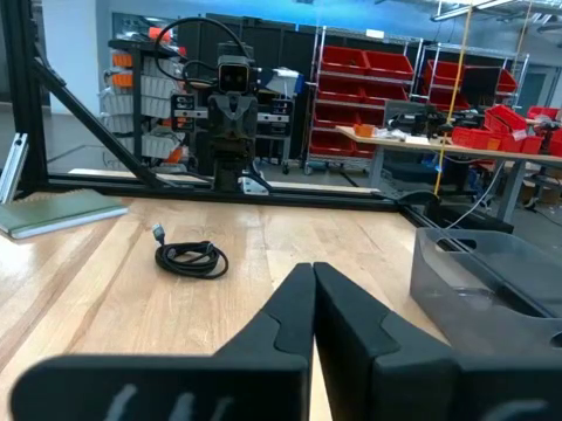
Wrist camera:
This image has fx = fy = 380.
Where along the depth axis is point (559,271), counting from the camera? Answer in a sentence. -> The depth is 1.4 feet.
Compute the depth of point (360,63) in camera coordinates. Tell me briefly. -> 14.8 feet.
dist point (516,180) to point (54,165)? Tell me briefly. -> approx 13.8 feet
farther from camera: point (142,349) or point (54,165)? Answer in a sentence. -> Point (54,165) is the farther one.
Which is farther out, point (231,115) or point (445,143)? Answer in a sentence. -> The more distant is point (445,143).
